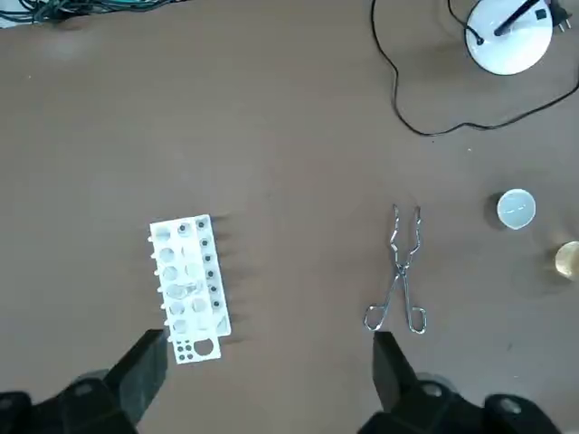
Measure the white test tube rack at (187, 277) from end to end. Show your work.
Physical span ≈ 22.2 cm
Endpoints: (178, 219), (204, 359)
Span in the image = √((204 − 178)² + (359 − 219)²) = 142 px
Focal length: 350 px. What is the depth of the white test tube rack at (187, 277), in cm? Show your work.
Distance from the camera = focal length × physical span ÷ span in the image = 350 × 22.2 ÷ 142 = 54.7 cm
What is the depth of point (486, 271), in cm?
62.3
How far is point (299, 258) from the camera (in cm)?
62.5
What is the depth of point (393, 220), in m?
0.618
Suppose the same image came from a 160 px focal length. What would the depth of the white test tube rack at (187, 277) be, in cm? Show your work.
Distance from the camera = focal length × physical span ÷ span in the image = 160 × 22.2 ÷ 142 = 25.0 cm
